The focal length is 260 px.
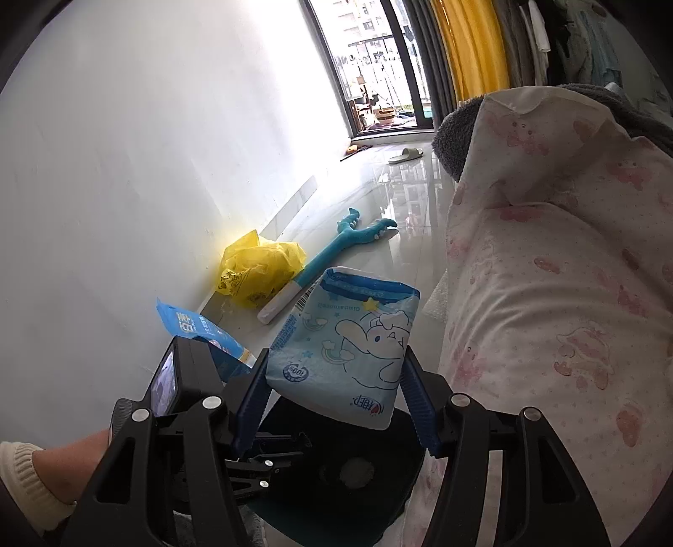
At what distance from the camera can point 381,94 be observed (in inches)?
92.12

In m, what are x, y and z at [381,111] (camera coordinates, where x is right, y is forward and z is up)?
(0.516, 2.385, 1.914)

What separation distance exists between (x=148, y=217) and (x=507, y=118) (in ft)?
3.005

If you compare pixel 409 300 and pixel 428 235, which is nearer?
pixel 409 300

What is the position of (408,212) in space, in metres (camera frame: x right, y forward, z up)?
(0.320, 1.077, 0.313)

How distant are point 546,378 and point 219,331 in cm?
70.0

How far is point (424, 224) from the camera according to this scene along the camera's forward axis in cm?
98.4

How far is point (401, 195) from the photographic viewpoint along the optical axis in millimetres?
1194

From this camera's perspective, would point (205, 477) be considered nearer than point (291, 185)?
Yes

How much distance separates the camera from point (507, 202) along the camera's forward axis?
254mm

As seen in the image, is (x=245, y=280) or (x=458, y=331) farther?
(x=245, y=280)

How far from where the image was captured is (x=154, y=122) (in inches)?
22.96

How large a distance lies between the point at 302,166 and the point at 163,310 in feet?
3.878

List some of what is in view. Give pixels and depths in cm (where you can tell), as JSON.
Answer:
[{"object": "pale slipper", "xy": [406, 155], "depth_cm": 150.2}, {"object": "white wall", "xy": [147, 147], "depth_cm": 59.2}, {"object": "dark-framed glass door", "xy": [379, 63]}, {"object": "light blue tissue pack", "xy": [348, 337], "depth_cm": 11.4}, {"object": "crumpled yellow plastic bag", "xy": [256, 274], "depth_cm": 85.2}, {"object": "long teal plush toy", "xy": [337, 248], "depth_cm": 98.8}]

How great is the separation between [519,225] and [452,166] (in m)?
0.129

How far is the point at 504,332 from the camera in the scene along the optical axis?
0.555 feet

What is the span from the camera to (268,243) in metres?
0.923

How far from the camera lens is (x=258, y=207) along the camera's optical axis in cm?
112.6
